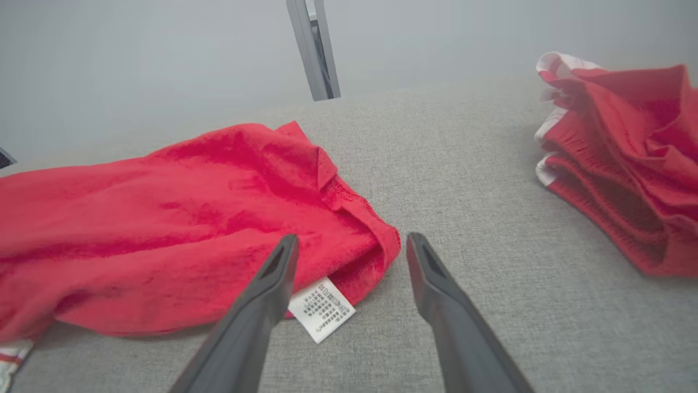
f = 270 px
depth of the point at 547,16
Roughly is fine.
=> approximately 20 inches
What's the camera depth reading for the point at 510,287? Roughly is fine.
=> approximately 5 inches
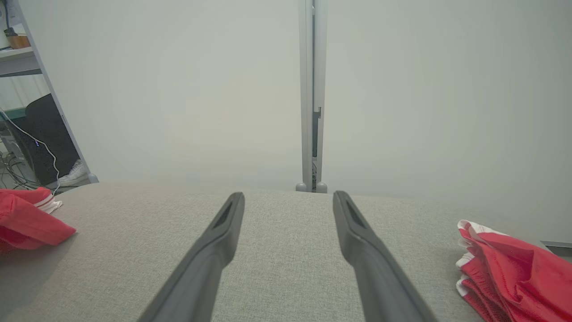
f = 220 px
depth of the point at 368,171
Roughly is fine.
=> approximately 29 inches
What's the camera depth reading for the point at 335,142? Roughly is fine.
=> approximately 28 inches
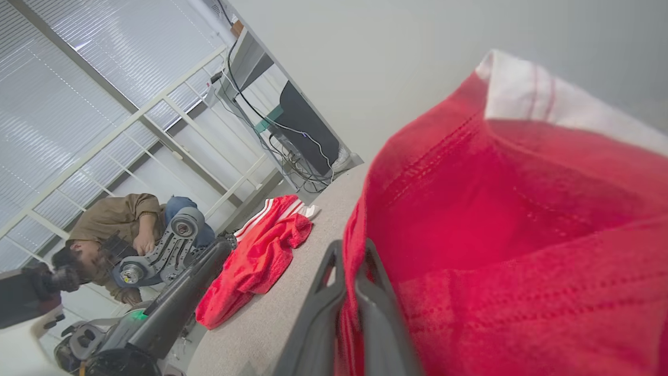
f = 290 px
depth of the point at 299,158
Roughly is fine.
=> approximately 82 inches
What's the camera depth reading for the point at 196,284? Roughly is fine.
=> approximately 9 inches
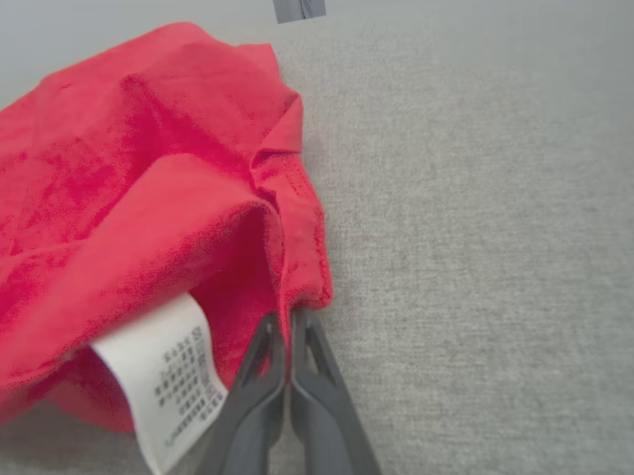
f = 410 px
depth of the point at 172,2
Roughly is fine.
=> approximately 23 inches
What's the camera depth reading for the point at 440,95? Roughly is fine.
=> approximately 7 inches
